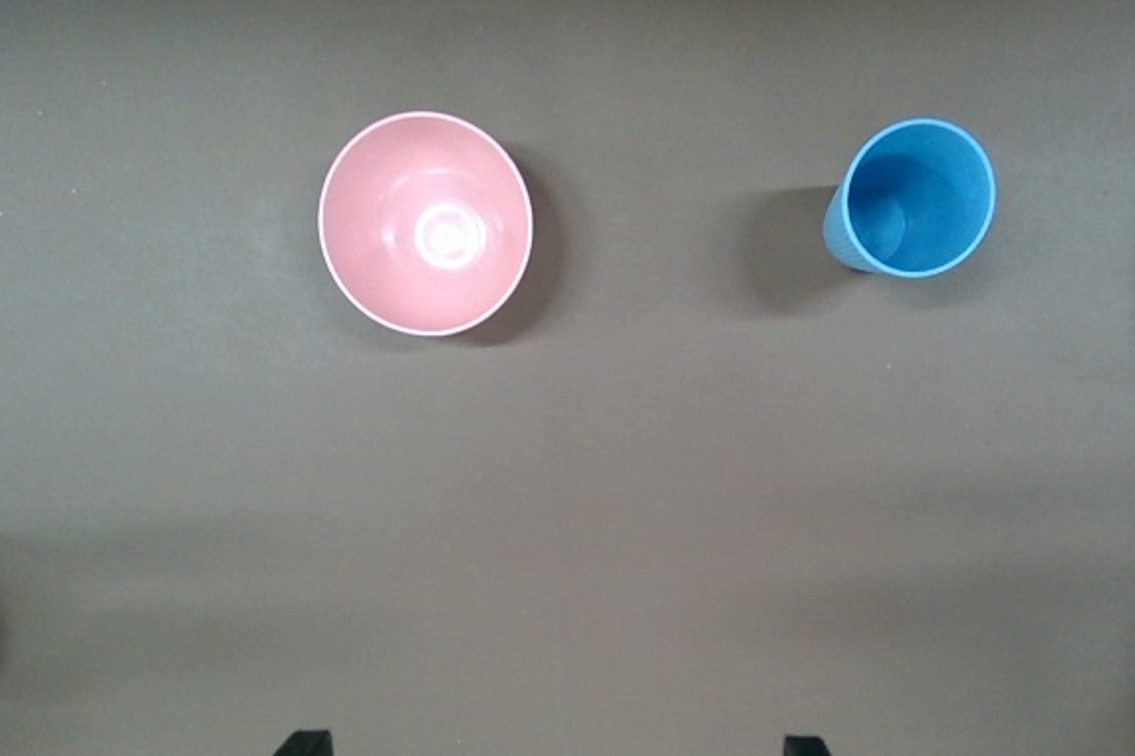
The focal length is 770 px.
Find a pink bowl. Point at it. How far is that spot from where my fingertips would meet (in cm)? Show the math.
Where the fingertips would meet: pixel (565, 752), depth ≈ 16.4 cm
Pink bowl: pixel (423, 201), depth ≈ 51.8 cm
Ahead = object depth - fingertip depth = 51.8 - 16.4 = 35.4 cm
Right of the fingertips ≈ -11.9 cm
Down from the fingertips ≈ -24.4 cm
Distance = sqrt(ahead^2 + right^2 + down^2) = sqrt(35.4^2 + (-11.9)^2 + (-24.4)^2) = 44.6 cm
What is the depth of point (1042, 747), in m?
0.574
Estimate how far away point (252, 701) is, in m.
0.595
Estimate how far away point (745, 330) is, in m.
0.535
